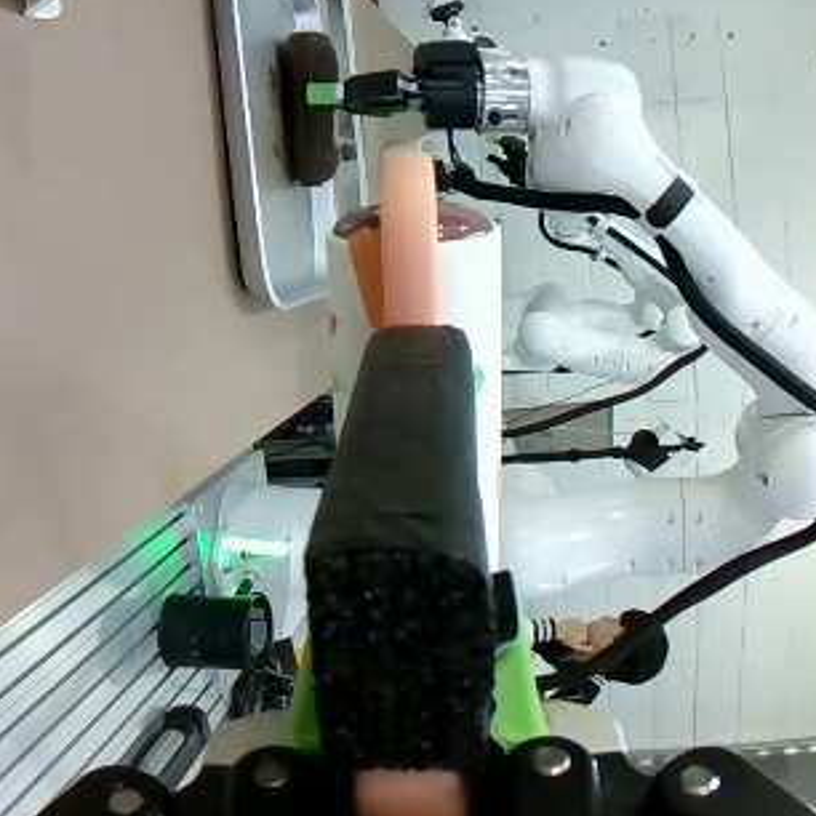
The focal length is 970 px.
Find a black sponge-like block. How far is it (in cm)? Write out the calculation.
Location: (310, 54)
Endpoints: (308, 33), (308, 185)
Size in pixels = 185 − 33 = 152 px
True size ≈ 16.3 cm
Depth = focal length × true size / size in pixels = 970 × 16.3 / 152 = 104.0 cm
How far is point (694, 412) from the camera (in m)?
3.574
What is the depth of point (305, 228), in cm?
106.0
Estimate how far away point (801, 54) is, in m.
3.390
